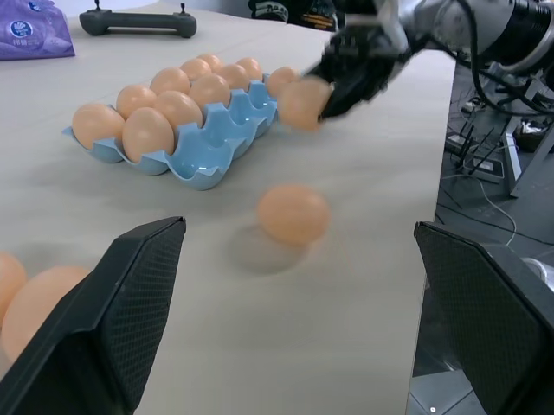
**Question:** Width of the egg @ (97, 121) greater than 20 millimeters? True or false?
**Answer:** True

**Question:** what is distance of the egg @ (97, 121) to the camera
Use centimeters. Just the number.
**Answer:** 26.4

